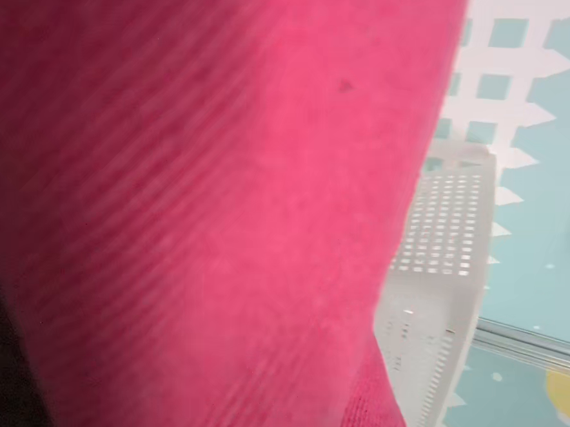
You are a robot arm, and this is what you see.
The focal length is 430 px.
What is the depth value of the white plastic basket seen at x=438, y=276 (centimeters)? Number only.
46.3
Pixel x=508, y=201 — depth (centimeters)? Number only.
64.1
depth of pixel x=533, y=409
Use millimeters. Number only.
743
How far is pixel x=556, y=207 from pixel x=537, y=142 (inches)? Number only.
3.8
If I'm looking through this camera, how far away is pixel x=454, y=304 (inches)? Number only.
17.6
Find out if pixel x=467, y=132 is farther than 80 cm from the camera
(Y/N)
N
